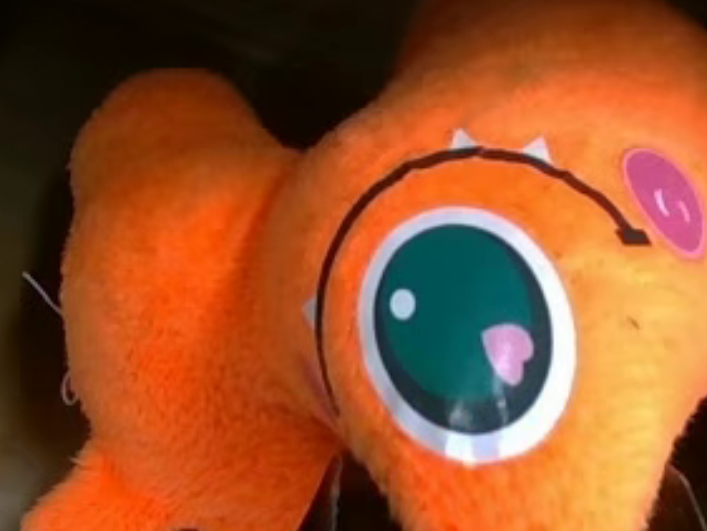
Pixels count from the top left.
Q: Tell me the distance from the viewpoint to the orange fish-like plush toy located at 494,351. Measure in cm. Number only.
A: 7.1
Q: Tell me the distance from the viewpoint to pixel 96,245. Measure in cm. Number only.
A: 11.9
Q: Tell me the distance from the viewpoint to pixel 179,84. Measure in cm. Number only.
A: 14.1
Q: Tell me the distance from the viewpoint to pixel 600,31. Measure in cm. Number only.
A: 9.8
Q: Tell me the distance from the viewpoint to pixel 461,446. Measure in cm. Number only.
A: 6.9
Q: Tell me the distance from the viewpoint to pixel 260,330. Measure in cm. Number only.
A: 9.9
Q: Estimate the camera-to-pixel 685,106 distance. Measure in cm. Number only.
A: 9.1
